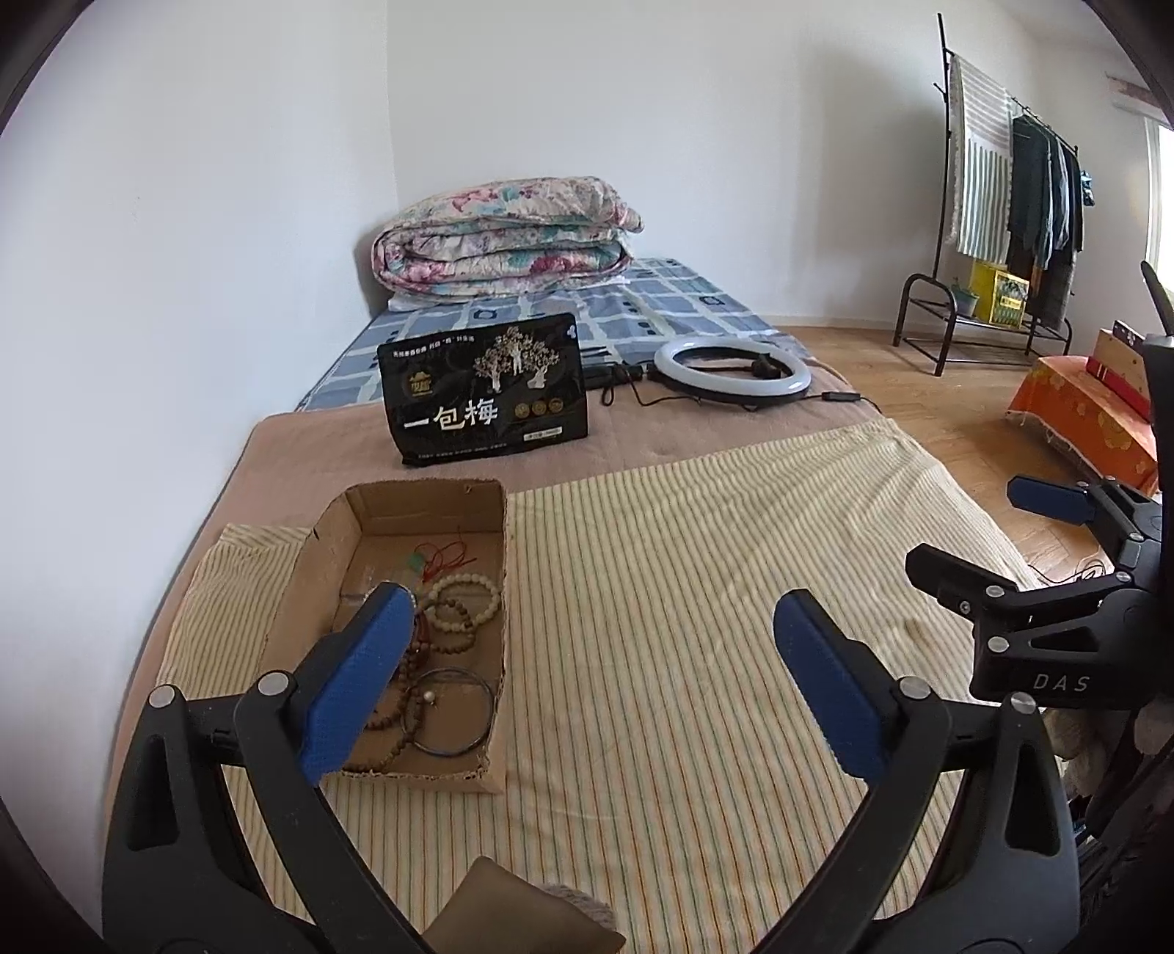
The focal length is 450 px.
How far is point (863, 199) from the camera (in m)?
1.519
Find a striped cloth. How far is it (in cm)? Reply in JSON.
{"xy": [698, 624], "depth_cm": 32.9}
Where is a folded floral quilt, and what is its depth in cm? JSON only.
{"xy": [507, 235], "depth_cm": 109.1}
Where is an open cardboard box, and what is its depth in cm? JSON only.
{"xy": [485, 661], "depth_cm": 30.6}
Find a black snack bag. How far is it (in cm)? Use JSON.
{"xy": [485, 390], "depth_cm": 50.9}
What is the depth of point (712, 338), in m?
0.778
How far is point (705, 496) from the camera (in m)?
0.453
